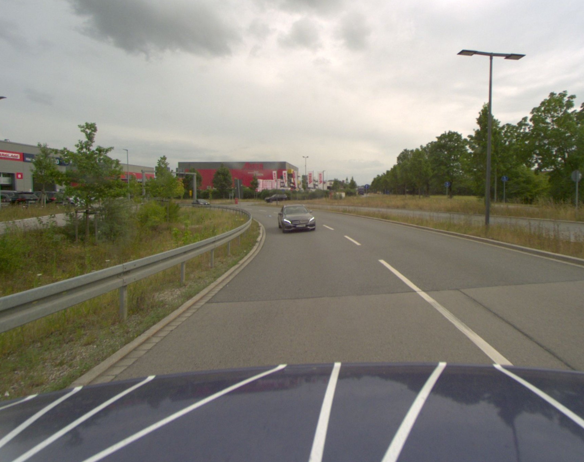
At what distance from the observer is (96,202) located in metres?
18.1

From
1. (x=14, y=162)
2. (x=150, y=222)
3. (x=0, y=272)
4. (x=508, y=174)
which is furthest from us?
(x=14, y=162)

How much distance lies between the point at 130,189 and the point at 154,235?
6.22 meters

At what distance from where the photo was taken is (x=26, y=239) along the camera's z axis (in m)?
15.3

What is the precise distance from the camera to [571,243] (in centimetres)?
784

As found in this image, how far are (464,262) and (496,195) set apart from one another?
3043 cm

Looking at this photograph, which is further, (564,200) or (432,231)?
(564,200)

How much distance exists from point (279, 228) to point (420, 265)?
13.1 m

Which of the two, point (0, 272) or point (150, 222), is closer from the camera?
point (0, 272)

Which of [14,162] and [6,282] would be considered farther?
[14,162]

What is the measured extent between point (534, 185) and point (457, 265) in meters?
31.6

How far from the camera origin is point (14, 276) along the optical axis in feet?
42.4

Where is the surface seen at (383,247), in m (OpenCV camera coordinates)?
(3.25, 0.57, 10.33)

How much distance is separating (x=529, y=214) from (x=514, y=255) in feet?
39.8

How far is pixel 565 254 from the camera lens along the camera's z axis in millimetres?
6701

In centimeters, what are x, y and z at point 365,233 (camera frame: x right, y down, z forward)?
(365, 11, 1452)

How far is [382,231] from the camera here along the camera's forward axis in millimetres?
14745

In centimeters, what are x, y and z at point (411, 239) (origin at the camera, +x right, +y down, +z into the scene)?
(477, 35, 1159)

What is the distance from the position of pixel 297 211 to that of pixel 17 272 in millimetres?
12587

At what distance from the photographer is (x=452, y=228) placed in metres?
13.7

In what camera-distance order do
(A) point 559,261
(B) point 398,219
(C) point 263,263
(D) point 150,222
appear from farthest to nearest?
(D) point 150,222, (B) point 398,219, (C) point 263,263, (A) point 559,261

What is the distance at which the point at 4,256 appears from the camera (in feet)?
40.2

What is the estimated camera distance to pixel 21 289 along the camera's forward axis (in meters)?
12.5
